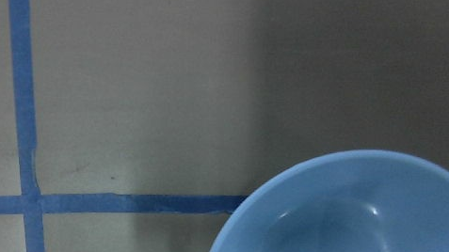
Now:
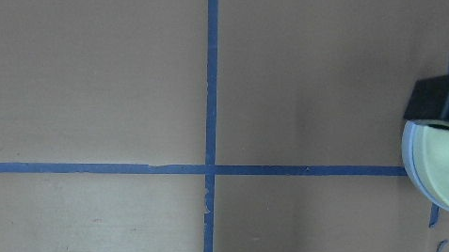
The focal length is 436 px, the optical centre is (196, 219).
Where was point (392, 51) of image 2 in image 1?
out of view
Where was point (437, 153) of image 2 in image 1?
out of view
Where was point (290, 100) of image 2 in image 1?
out of view
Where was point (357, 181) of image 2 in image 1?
out of view
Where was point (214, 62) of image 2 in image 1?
out of view
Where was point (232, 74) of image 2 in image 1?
out of view
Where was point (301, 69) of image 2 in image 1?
out of view
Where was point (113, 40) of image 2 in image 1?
out of view
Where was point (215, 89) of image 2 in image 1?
out of view
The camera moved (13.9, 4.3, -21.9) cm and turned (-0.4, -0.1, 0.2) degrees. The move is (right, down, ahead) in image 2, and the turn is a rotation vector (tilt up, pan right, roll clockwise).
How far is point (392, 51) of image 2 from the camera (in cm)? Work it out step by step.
In image 1: out of view, so can't triangulate
Depth ≈ 42.7 cm
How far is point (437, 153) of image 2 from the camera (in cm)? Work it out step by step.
In image 1: out of view, so can't triangulate
Depth ≈ 43.3 cm
